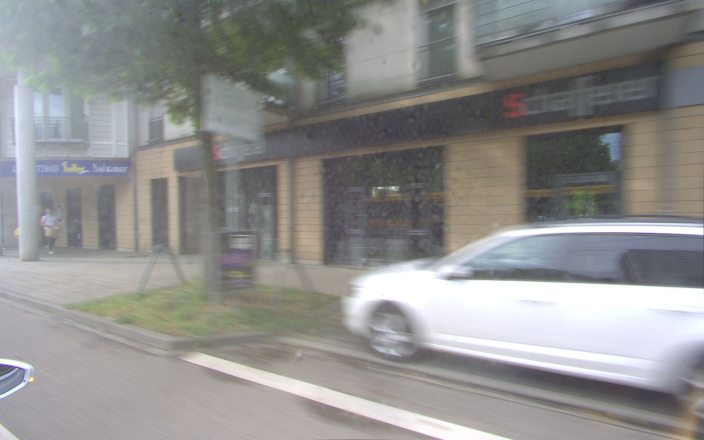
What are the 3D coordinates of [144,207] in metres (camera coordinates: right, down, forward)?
(-8.80, -0.79, 15.26)

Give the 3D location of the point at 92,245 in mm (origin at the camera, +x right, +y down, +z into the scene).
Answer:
(-12847, 885, 17819)

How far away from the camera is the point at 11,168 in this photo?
1510cm

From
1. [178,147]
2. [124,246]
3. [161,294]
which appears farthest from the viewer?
[124,246]

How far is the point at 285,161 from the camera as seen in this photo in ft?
36.4

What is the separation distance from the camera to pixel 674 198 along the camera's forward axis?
6.30m

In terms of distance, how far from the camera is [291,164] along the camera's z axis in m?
10.9

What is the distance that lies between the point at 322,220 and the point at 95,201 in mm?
13679

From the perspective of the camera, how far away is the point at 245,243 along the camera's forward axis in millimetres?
5370

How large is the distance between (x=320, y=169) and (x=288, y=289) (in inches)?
170

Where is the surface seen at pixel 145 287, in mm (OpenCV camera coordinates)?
(-4373, 1231, 7616)

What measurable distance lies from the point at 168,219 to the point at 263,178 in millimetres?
4754

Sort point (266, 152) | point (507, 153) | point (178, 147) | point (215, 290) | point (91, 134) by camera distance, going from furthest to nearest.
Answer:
point (91, 134) → point (178, 147) → point (266, 152) → point (507, 153) → point (215, 290)

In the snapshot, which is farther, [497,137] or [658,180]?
[497,137]

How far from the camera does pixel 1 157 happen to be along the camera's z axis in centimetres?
1471

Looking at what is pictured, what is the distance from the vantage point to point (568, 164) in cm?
1469

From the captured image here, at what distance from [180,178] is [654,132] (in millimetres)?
14330

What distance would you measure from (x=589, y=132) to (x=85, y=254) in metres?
17.3

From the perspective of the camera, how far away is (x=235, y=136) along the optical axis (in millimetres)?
5383

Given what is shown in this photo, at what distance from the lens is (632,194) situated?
6672 mm

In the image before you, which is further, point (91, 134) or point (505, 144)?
point (91, 134)

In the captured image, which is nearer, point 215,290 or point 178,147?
point 215,290

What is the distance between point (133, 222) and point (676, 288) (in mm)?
17773
